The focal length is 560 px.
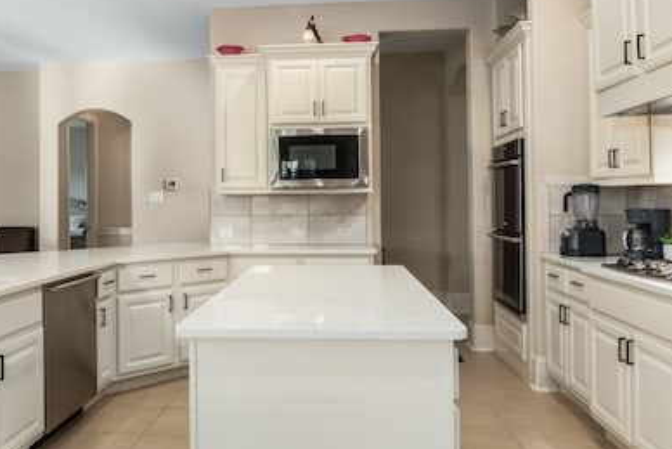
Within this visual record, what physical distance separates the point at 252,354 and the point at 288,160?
2.69 meters

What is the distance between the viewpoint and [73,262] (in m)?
3.29

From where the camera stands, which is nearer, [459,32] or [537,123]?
[537,123]

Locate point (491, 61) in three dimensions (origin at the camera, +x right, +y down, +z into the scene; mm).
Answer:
(1175, -1250, 4346)

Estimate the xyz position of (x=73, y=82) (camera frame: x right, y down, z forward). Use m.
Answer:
(-2.99, -1.62, 6.13)

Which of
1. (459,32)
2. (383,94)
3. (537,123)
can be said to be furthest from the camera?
(383,94)

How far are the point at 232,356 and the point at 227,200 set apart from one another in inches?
124

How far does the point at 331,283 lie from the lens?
7.26 feet

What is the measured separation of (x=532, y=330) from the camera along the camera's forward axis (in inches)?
147

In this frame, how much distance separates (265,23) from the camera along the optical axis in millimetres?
4543

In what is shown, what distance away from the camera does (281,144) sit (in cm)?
408

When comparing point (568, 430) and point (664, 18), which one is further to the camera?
point (568, 430)

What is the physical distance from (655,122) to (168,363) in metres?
3.20

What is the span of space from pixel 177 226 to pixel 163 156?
0.80m

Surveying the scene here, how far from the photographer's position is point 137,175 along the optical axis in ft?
20.4

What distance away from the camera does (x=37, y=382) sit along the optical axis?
101 inches

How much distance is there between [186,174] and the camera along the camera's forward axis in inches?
246

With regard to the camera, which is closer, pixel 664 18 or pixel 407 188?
pixel 664 18

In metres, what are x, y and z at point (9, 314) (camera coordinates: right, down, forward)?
(-1.41, 0.39, 2.34)

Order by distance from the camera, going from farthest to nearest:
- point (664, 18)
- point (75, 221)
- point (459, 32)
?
point (75, 221) → point (459, 32) → point (664, 18)

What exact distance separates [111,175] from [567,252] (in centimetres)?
659

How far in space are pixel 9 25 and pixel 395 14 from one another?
341 cm

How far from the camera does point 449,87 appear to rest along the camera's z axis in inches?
237
